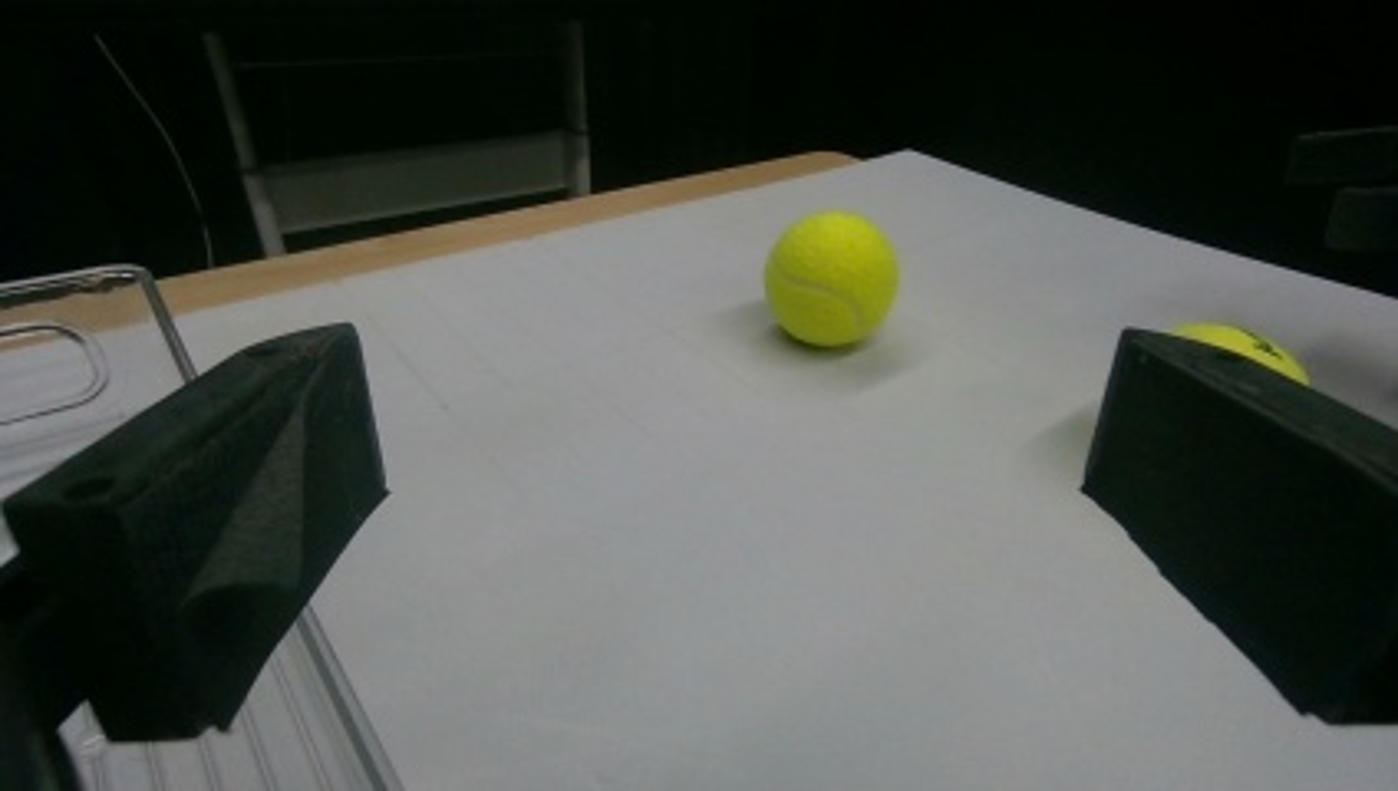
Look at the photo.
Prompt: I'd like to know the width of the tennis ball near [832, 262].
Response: 0.064 metres

